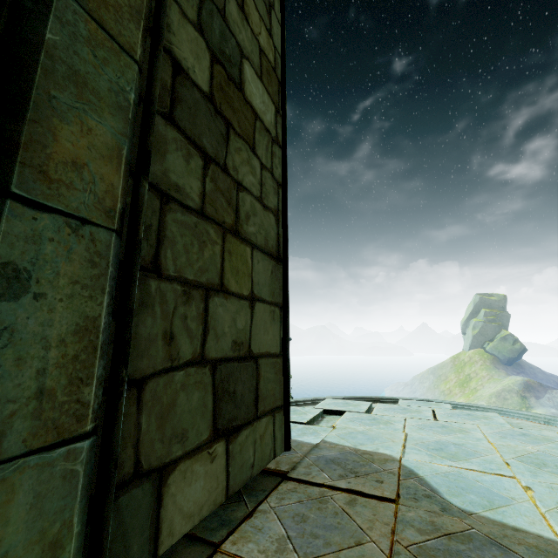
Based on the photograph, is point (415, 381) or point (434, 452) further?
point (415, 381)

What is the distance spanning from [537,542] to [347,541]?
107 centimetres

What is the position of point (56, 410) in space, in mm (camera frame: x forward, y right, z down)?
(1013, -809, 476)

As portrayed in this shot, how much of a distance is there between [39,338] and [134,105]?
48.8 inches

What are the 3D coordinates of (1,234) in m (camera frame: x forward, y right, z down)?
(0.92, -0.92, -0.15)

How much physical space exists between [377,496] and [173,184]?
2594 millimetres

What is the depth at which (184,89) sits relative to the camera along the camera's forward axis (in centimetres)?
191

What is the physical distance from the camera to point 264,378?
2.51m

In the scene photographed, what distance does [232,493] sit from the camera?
193 centimetres

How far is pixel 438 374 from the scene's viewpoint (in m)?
65.6

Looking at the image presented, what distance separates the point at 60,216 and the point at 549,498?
355 cm

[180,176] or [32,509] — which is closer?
[32,509]

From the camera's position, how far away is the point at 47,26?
3.66 ft

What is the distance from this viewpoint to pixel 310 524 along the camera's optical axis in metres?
1.76

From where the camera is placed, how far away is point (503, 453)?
288 centimetres

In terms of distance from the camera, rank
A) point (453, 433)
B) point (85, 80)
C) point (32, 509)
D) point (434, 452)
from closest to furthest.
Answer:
point (32, 509)
point (85, 80)
point (434, 452)
point (453, 433)

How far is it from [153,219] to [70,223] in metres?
0.47

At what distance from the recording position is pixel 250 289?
2432mm

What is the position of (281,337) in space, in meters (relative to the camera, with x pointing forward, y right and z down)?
(2.92, 0.02, 0.62)

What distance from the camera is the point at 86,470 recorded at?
1103 mm

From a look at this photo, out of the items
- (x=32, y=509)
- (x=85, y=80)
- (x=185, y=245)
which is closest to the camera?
(x=32, y=509)

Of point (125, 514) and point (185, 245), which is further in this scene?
point (185, 245)

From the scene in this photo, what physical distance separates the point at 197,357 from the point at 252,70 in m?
2.92
